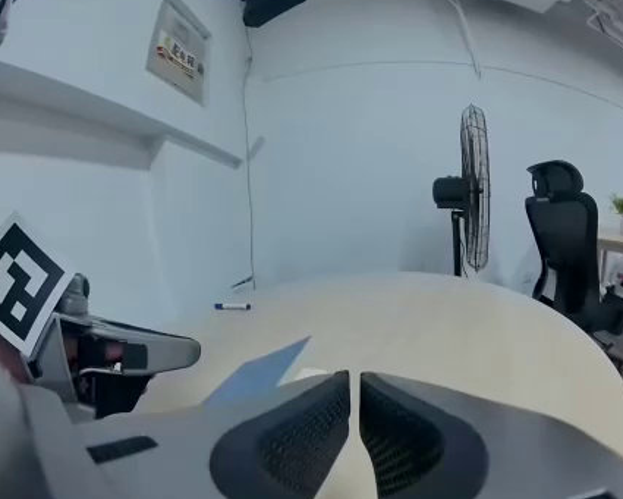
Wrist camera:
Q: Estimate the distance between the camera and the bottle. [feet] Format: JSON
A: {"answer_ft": null}
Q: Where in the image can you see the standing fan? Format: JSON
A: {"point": [471, 185]}
